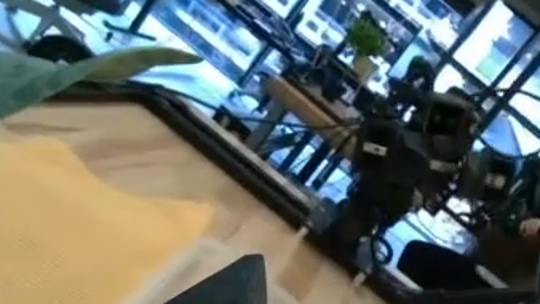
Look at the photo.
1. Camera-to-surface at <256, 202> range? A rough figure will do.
77 centimetres.
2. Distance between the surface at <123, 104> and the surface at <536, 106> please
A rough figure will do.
439 centimetres.
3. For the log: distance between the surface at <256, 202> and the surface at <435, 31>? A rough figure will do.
411 centimetres.
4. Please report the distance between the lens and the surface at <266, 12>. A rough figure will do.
462 centimetres.
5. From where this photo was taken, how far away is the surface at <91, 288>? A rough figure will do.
35 centimetres.
